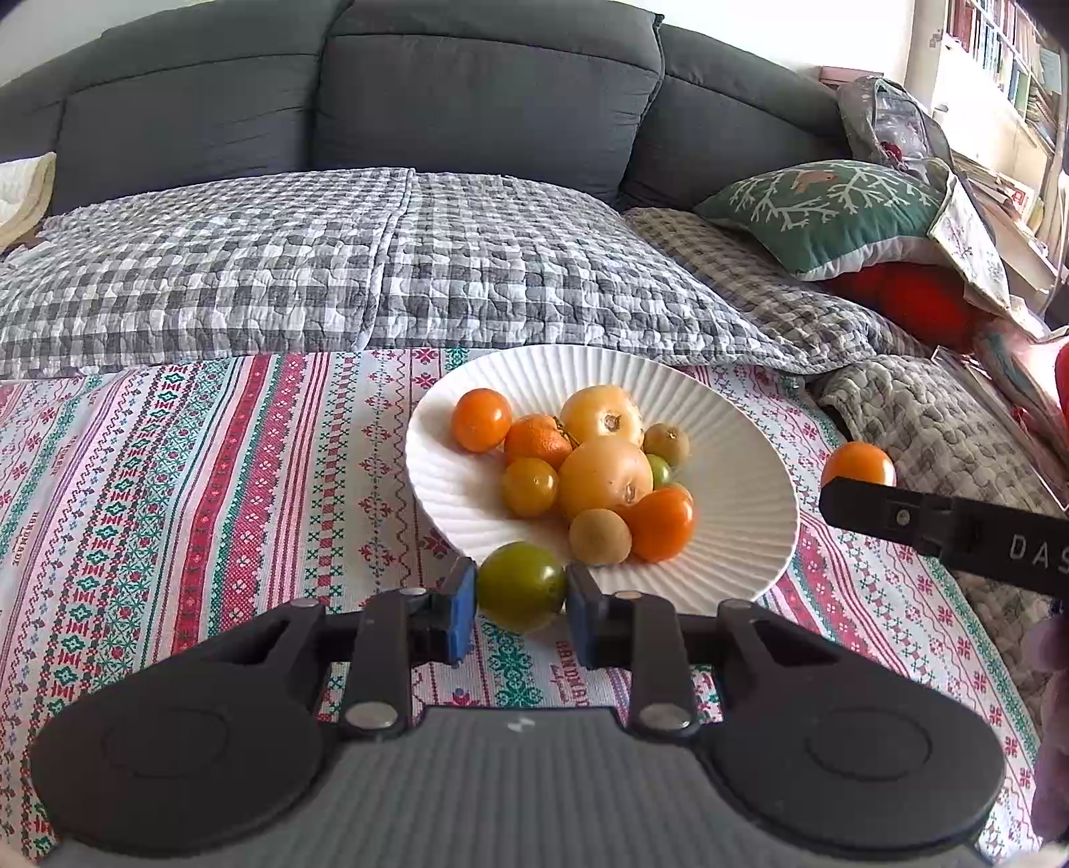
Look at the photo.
Question: Ignore everything else; how wide is the green tomato at (521, 585)? (Unit: centimeters) Digits only.
Answer: 3

Question: Does the kiwi at (599, 537) stretch wider than 5 cm?
Answer: Nope

Question: How far is the white ribbed plate from where the picture was taken? (Unit: centimeters) Digits only.
Answer: 23

Question: From where this photo was taken, how far away is the patterned cloth at (168, 505)? (Unit: centimeters) Digits only.
Answer: 22

